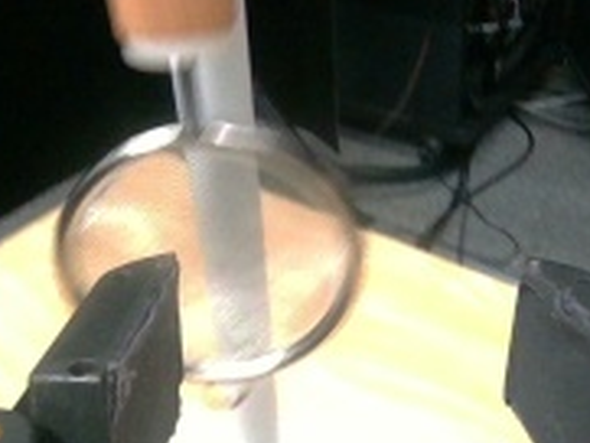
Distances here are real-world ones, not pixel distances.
The spot at x=197, y=418 from the spot at x=562, y=112, distance?
Answer:
Close to 176.9 cm.
which one is more distant the spot at x=562, y=112 or the spot at x=474, y=438
Answer:
The spot at x=562, y=112, by depth.
Tell me the distance from the viewpoint to the spot at x=197, y=418.
Answer:
42.8 cm, roughly.
The spot at x=457, y=304 closer than 120 cm to the lens?
Answer:
Yes
For this image, determine the depth of the spot at x=480, y=372.
Answer:
It's roughly 45.1 cm from the lens.
